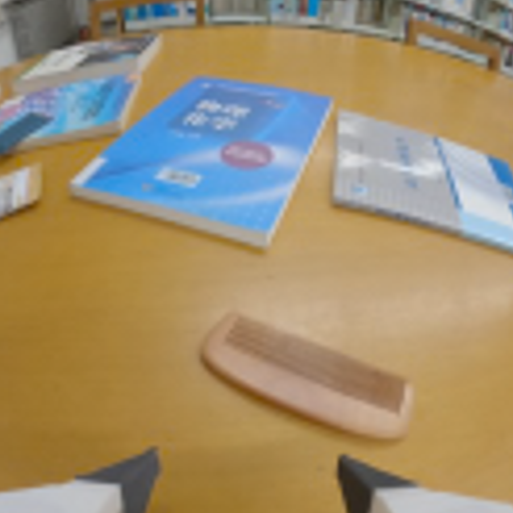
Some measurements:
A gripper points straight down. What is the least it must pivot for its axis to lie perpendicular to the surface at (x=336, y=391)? around 3°
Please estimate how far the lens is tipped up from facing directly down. around 41°
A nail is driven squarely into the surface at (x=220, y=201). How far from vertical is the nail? around 1°
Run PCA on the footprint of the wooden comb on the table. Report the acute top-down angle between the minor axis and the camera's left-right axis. around 70°
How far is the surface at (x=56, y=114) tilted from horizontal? around 0°
